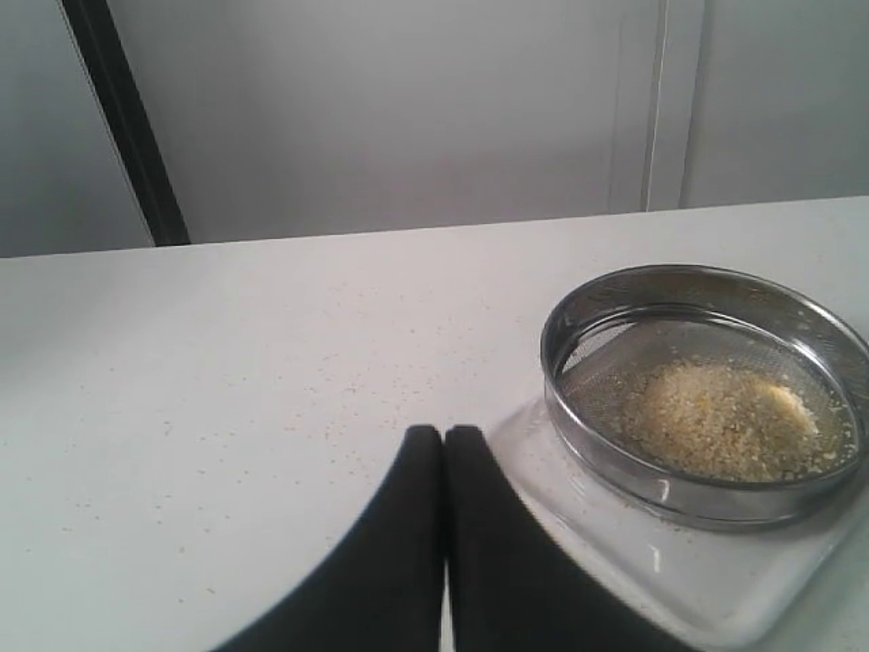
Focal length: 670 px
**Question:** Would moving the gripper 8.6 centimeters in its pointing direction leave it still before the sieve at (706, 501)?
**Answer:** Yes

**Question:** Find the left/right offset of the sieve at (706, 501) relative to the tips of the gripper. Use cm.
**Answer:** 14.6 to the right

